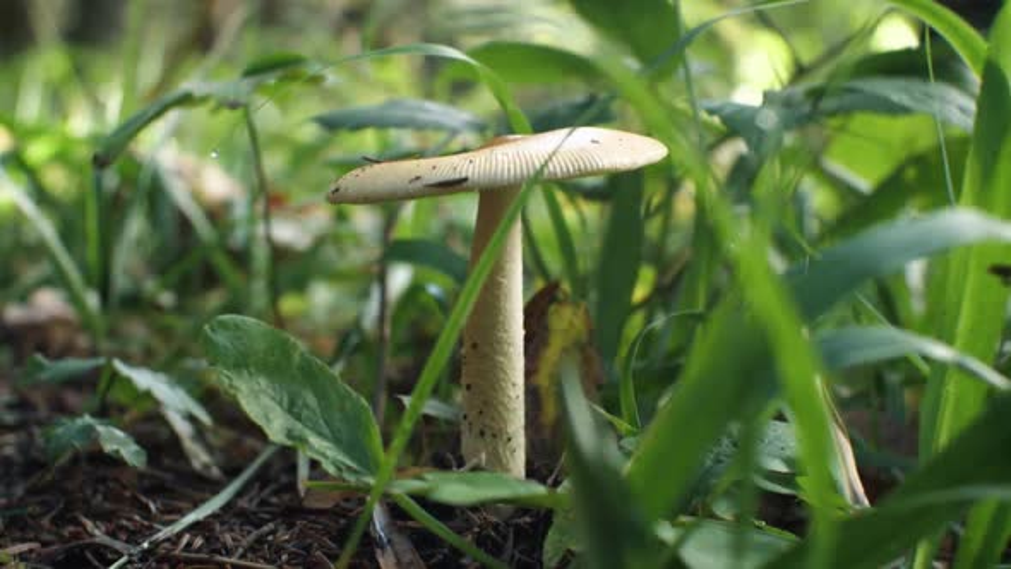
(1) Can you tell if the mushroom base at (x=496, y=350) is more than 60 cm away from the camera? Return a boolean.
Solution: False
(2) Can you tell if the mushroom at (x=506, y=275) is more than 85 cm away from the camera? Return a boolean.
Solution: False
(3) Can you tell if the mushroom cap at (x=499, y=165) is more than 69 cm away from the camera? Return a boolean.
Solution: False
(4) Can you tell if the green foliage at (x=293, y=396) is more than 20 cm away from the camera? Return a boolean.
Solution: True
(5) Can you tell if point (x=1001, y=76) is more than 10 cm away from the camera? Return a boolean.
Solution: True
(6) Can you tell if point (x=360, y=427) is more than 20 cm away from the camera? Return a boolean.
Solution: True
